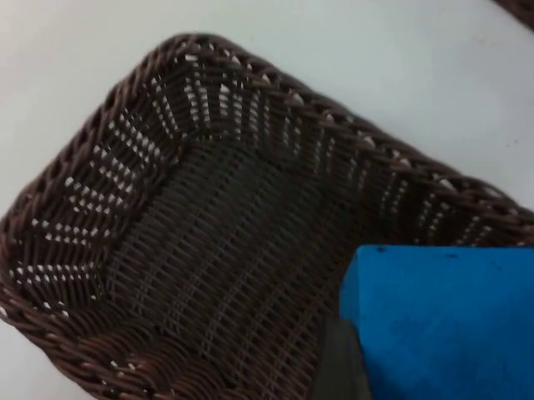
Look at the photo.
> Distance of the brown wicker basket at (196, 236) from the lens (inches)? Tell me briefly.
Roughly 12.3 inches.
